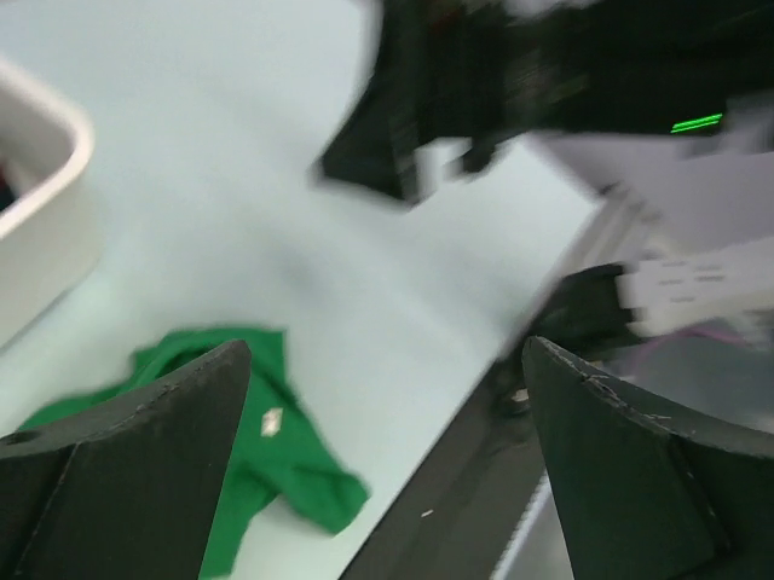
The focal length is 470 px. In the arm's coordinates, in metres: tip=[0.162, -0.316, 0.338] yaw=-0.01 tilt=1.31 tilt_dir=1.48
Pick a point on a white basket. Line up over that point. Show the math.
White basket: at (50, 232)
Going straight down, the gripper lands at: (295, 445)
Gap right in the image ≈ -0.194 m
Gap up in the image ≈ 0.137 m
Image right, in the arm's axes = (cos(yaw), sin(yaw)) = (cos(-0.01), sin(-0.01)) = (1.000, -0.010)
Image up, in the arm's axes = (-sin(yaw), cos(yaw)) = (0.010, 1.000)
Move = gap right * image right + gap up * image up = -0.194 * (1.000, -0.010) + 0.137 * (0.010, 1.000) = (-0.193, 0.139) m
Target = tip + move = (0.162, -0.316) + (-0.193, 0.139) = (-0.031, -0.177) m
Distance to move = sqrt((-0.193)^2 + 0.139^2) = 0.238 m
Lined up already (within 0.02 m)? 0.238 >= 0.02, so no
